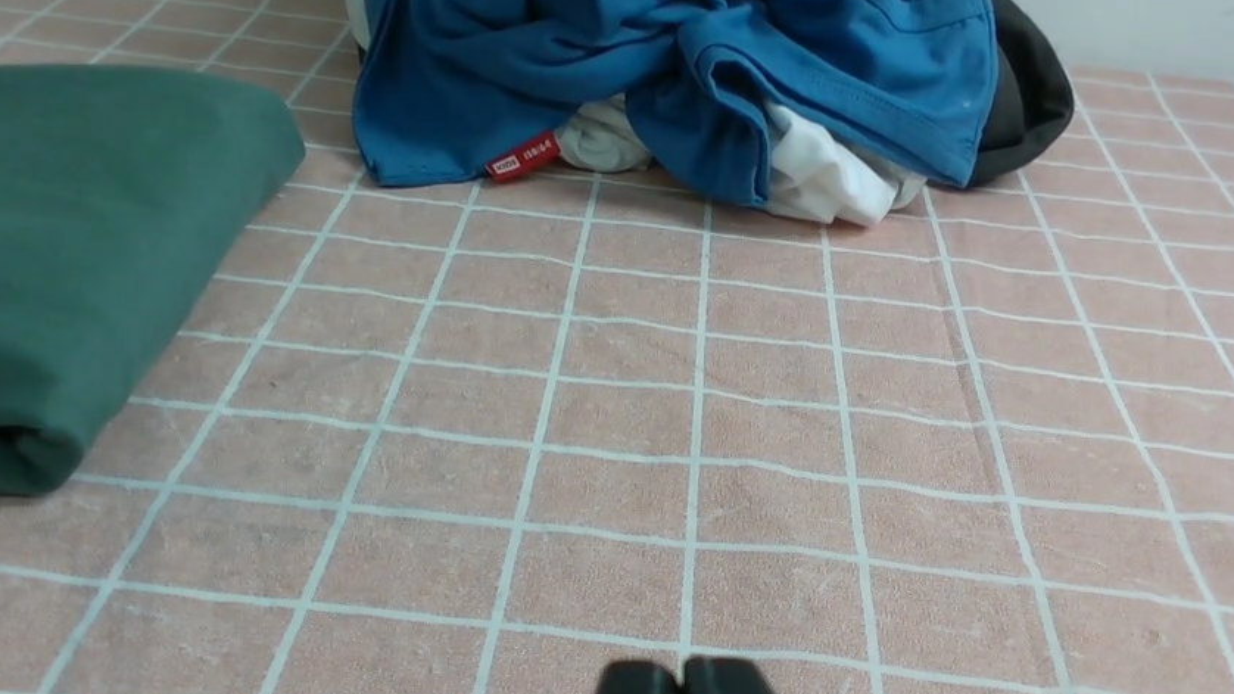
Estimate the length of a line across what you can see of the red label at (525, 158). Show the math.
True span ≈ 3.0 cm
Edge pixels: (492, 176), (556, 143)
Span in the image = √((556 - 492)² + (176 - 143)²) = 72 px
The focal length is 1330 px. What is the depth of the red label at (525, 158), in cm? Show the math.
Depth = focal length × true span / span in the image = 1330 × 3.0 / 72 = 55.4 cm
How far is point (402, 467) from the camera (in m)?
0.39
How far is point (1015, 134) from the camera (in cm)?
58.2
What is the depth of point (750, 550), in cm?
37.2
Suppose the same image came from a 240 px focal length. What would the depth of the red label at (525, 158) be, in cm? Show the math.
Depth = focal length × true span / span in the image = 240 × 3.0 / 72 = 10.0 cm
